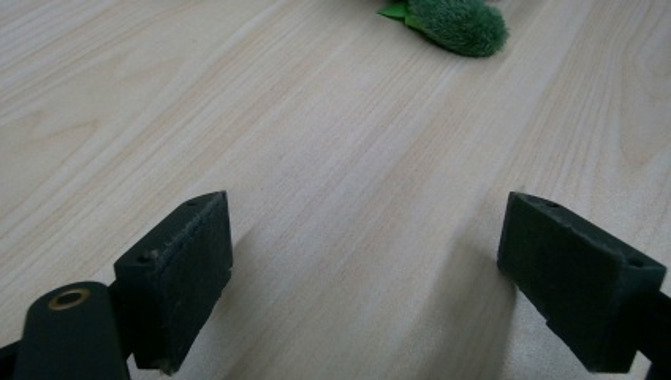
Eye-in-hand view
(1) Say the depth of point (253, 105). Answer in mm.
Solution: 132 millimeters
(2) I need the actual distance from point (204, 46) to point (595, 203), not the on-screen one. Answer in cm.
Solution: 16.1 centimeters
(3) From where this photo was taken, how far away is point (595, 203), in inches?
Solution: 4.5 inches
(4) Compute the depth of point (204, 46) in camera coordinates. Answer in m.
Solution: 0.148 meters
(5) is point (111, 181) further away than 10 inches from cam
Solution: No
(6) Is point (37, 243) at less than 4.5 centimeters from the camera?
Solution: No
